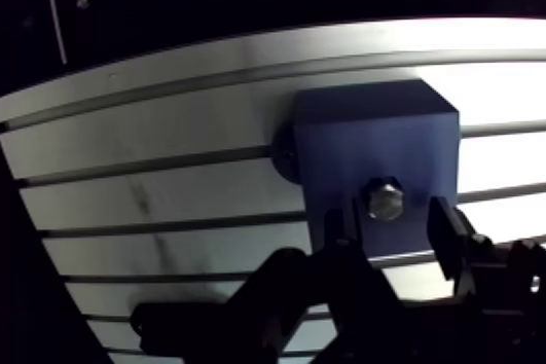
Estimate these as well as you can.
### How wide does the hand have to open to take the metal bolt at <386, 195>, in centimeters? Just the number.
1.6

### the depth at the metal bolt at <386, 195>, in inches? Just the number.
6.9

